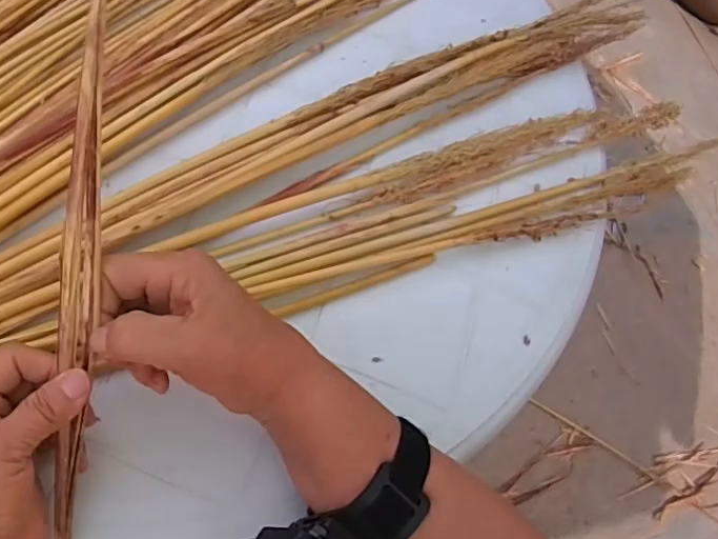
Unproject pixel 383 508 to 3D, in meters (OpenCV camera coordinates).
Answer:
(0.017, 0.113, 0.302)

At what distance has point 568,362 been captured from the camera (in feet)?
4.43

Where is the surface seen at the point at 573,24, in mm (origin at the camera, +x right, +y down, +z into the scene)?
(238, -242, 607)

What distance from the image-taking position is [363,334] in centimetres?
40.4

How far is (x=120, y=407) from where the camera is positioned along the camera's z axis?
340 millimetres

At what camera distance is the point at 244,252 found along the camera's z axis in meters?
0.40

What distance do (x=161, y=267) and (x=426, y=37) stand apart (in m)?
0.38

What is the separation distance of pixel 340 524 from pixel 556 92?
0.43 meters

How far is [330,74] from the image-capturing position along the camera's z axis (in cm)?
50.8

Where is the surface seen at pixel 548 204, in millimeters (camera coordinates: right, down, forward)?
(152, -51, 494)

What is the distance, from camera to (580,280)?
0.48 meters

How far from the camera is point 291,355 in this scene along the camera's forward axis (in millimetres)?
299

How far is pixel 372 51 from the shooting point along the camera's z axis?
0.53m

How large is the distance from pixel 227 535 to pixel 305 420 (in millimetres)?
91

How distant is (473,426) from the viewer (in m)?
0.40
